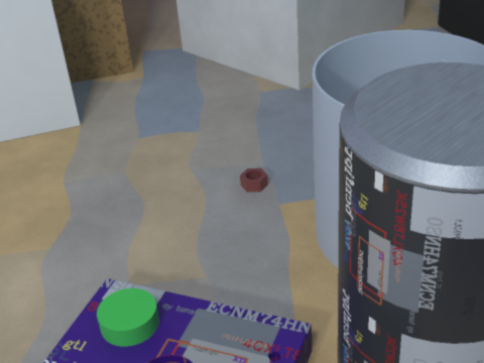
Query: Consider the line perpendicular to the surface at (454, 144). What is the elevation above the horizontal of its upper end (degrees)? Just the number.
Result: 90
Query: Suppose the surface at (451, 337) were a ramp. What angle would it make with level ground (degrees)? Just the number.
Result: 90
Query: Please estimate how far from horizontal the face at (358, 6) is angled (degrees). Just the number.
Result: 90
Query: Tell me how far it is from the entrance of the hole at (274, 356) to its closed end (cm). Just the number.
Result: 0.3
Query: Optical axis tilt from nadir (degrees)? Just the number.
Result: 55
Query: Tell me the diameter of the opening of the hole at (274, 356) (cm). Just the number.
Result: 0.5
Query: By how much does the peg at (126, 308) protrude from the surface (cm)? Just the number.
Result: 0.9
